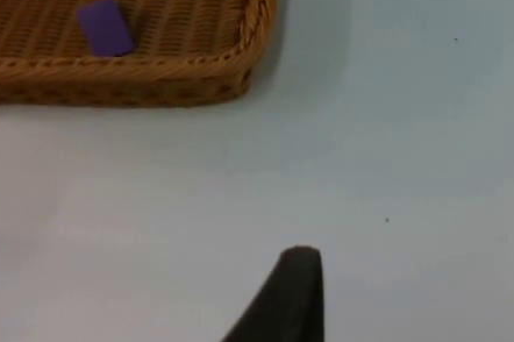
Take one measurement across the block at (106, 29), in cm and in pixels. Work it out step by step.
Physical size ≈ 3.0 cm
Opposite edges: (87, 38), (125, 21)
Apparent size = √((125 − 87)² + (38 − 21)²) = 42 px
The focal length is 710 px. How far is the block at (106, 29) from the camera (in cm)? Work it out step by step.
Distance from the camera = focal length × physical size ÷ apparent size = 710 × 3.0 ÷ 42 = 50.7 cm
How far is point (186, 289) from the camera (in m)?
0.41
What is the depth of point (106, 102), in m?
0.50
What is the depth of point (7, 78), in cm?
45.9
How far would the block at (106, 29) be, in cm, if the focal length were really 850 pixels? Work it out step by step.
Distance from the camera = focal length × physical size ÷ apparent size = 850 × 3.0 ÷ 42 = 60.7 cm
